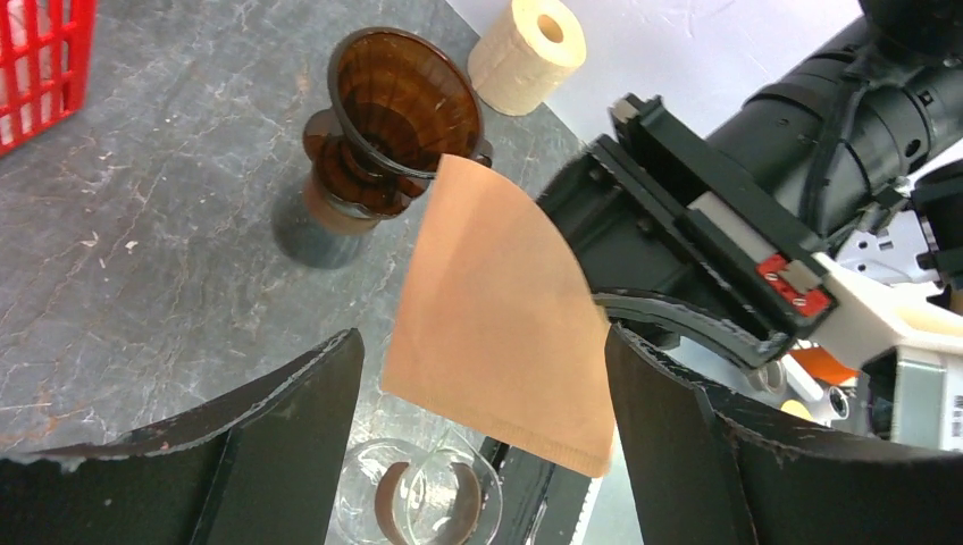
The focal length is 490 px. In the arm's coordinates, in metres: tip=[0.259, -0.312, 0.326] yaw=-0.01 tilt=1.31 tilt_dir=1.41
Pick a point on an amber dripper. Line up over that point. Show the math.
Amber dripper: at (402, 116)
Going straight down, the gripper lands at: (387, 378)
Gap right in the picture: about 0.022 m
Gap up in the picture: about 0.207 m
Picture right, in the arm's axes = (cos(yaw), sin(yaw)) = (cos(-0.01), sin(-0.01)) = (1.000, -0.010)
Picture up, in the arm's axes = (-sin(yaw), cos(yaw)) = (0.010, 1.000)
Move = gap right * picture right + gap up * picture up = 0.022 * (1.000, -0.010) + 0.207 * (0.010, 1.000) = (0.024, 0.207) m
New position = tip + move = (0.259, -0.312) + (0.024, 0.207) = (0.283, -0.105) m
Length of the move = sqrt(0.024^2 + 0.207^2) = 0.208 m
Lined up to begin with (within 0.02 m)? 0.208 >= 0.02, so no
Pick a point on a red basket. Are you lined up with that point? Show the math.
Red basket: at (44, 25)
Going straight down, the gripper lands at: (387, 378)
Gap right in the picture: about -0.187 m
Gap up in the picture: about 0.199 m
Picture right, in the arm's axes = (cos(yaw), sin(yaw)) = (cos(-0.01), sin(-0.01)) = (1.000, -0.010)
Picture up, in the arm's axes = (-sin(yaw), cos(yaw)) = (0.010, 1.000)
Move = gap right * picture right + gap up * picture up = -0.187 * (1.000, -0.010) + 0.199 * (0.010, 1.000) = (-0.185, 0.201) m
New position = tip + move = (0.259, -0.312) + (-0.185, 0.201) = (0.074, -0.111) m
Length of the move = sqrt((-0.185)^2 + 0.201^2) = 0.273 m
Lined up (within 0.02 m)? 0.273 >= 0.02, so no
